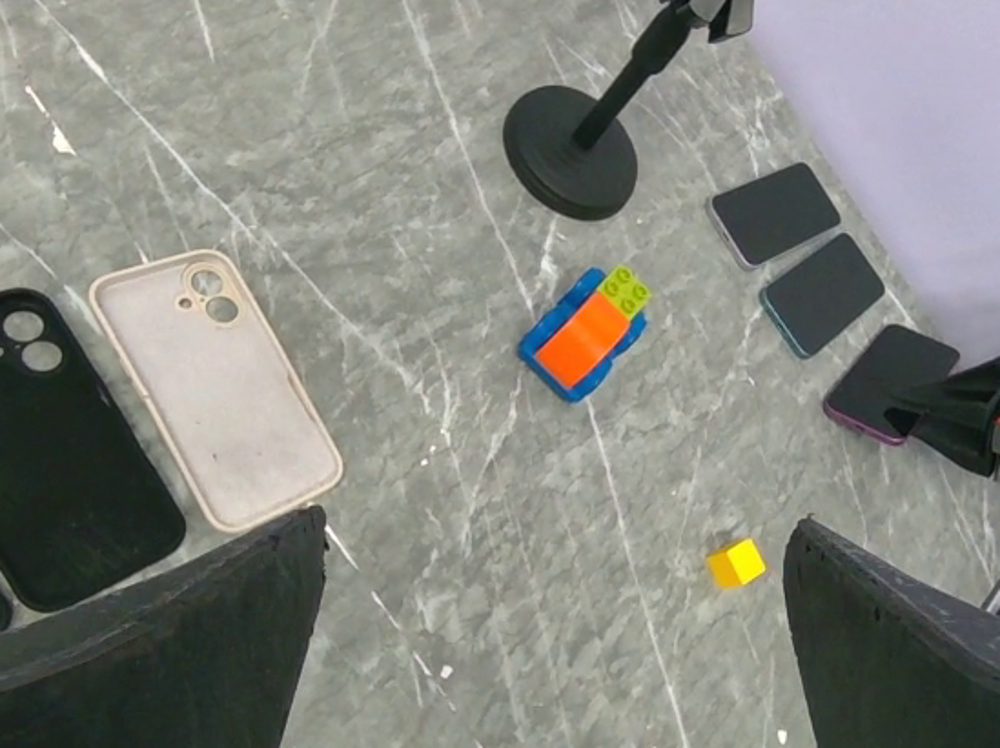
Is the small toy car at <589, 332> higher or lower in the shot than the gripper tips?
higher

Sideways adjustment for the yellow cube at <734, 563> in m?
right by 0.11

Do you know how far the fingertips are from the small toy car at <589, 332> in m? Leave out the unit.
0.35

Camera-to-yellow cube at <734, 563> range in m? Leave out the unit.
0.53

